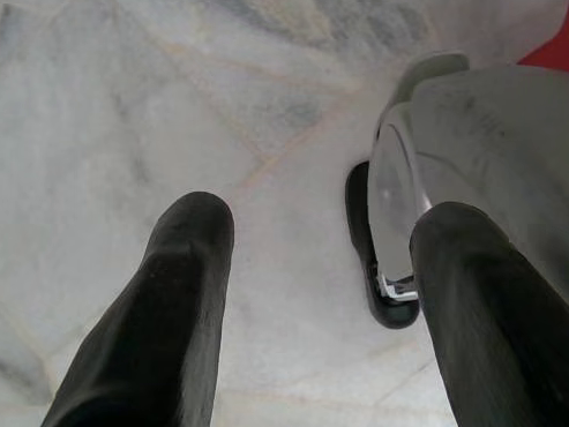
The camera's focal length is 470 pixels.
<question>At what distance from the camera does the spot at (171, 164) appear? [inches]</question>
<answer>Around 22.9 inches.</answer>
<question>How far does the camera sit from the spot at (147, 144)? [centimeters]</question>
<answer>58.3 centimeters.</answer>
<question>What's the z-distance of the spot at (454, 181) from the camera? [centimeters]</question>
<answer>Roughly 15.5 centimeters from the viewpoint.</answer>
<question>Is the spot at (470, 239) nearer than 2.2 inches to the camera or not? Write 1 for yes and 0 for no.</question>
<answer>0</answer>
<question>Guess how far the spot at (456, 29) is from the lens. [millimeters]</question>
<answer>It's roughly 540 millimeters from the lens.</answer>
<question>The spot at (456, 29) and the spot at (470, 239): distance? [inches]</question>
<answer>Estimated: 21.2 inches.</answer>
